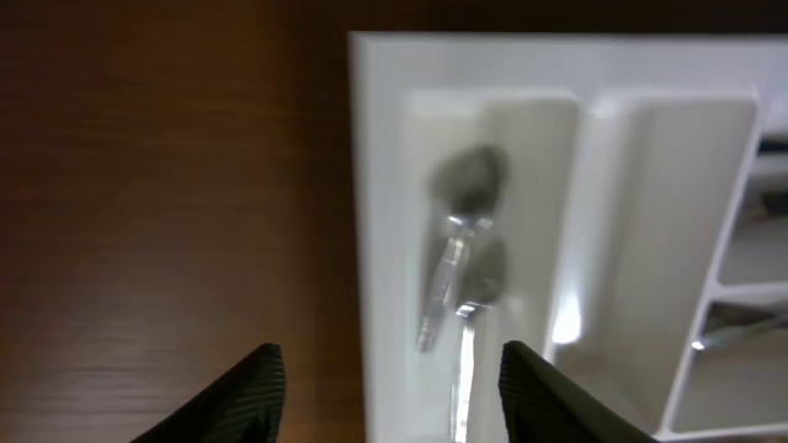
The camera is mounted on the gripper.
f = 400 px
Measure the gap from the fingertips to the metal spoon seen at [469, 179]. 14.2 centimeters.
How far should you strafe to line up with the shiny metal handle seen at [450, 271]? 3.3 centimeters right.
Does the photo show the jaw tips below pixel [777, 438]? No.
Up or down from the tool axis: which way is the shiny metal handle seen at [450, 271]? Down.
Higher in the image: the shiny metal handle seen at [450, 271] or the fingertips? The shiny metal handle seen at [450, 271].
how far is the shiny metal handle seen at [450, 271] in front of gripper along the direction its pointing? 12.9 centimeters.
